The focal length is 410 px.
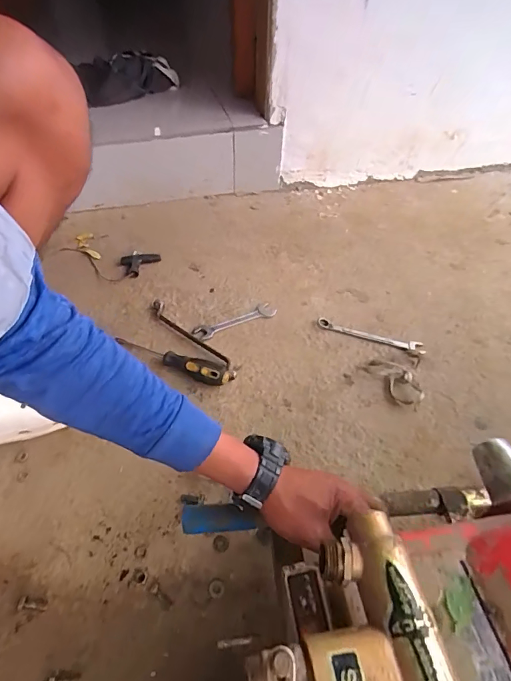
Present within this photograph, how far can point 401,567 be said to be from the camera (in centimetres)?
21.8

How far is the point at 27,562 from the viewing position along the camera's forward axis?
1.531 ft

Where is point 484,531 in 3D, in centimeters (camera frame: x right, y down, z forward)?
(16.0, 13.4, 30.4)

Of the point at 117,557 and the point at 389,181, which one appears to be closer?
the point at 117,557

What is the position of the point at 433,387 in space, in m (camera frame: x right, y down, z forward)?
(0.282, 0.073, 0.673)

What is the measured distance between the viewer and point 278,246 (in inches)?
34.40

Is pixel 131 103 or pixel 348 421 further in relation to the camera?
pixel 131 103

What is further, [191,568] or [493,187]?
[493,187]

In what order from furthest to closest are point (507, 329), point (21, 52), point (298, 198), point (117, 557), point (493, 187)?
point (493, 187) > point (298, 198) > point (507, 329) > point (117, 557) > point (21, 52)

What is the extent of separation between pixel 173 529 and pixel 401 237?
2.498ft

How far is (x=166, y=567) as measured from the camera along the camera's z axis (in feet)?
1.55

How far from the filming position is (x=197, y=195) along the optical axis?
0.97 metres

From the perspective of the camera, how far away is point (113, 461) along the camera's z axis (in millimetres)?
546

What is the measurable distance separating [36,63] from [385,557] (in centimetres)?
38.2

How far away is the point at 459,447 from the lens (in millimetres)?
603

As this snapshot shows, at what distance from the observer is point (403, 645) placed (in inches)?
7.81

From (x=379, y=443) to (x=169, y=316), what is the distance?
1.288 ft

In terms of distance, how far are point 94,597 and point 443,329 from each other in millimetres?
670

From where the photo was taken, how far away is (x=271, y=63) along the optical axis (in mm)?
798

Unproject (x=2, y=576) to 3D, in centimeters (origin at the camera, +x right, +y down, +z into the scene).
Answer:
(-28.8, 26.6, 45.6)

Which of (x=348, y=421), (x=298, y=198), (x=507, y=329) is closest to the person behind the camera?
(x=348, y=421)

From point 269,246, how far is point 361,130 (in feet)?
1.40

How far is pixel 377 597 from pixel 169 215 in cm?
86.3
